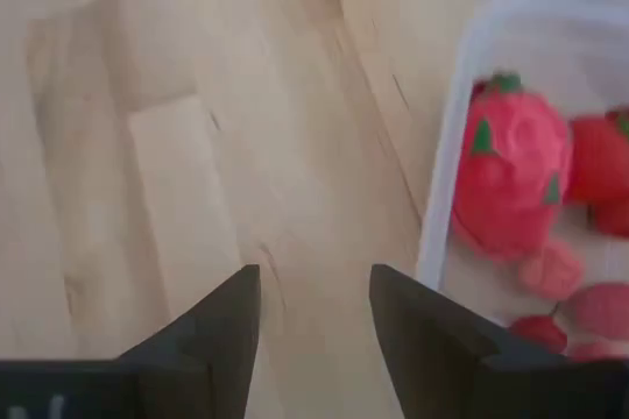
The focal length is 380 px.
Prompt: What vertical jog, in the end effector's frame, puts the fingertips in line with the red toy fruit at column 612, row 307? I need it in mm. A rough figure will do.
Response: In the eye-in-hand camera, the up/down gap between the gripper's aim and the red toy fruit at column 612, row 307 is 34 millimeters down.

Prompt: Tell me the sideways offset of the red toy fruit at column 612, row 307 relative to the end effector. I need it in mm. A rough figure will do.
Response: The lateral shift required before the jaws line up with the red toy fruit at column 612, row 307 is 122 millimeters right.

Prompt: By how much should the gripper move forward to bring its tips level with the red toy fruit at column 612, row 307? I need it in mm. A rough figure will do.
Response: In the pointing direction, the distance still to close between the jaws and the red toy fruit at column 612, row 307 is 33 millimeters.

